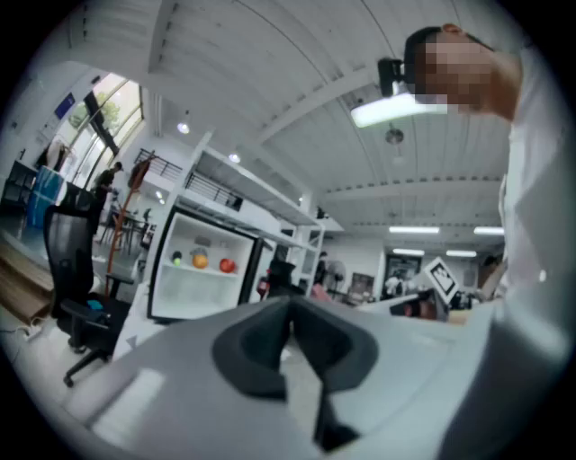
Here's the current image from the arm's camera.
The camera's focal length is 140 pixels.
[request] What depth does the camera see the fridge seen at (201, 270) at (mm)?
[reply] It's 504 mm away.
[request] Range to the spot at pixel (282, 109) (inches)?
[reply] Roughly 53.8 in.
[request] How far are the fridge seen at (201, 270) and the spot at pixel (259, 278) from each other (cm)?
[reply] approx 38.4 cm
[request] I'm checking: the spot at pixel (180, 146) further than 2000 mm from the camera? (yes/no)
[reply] yes
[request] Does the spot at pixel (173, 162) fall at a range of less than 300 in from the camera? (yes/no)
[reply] yes
